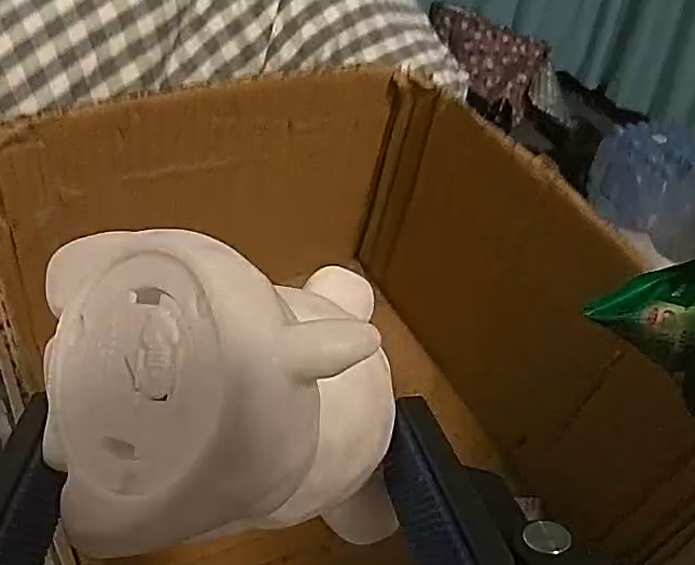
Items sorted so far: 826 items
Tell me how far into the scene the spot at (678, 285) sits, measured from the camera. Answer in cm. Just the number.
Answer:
14
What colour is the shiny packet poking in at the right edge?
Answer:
The shiny packet is mostly green.
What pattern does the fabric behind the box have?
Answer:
Checked, like gingham
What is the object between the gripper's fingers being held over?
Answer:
An open cardboard box
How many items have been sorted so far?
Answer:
So far, 826 items have been sorted.
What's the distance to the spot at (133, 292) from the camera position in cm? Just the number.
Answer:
8
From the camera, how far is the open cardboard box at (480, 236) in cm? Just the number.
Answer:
32
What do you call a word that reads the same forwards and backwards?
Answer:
A word that reads the same in both directions is called a palindrome.
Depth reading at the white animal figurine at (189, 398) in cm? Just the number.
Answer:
8
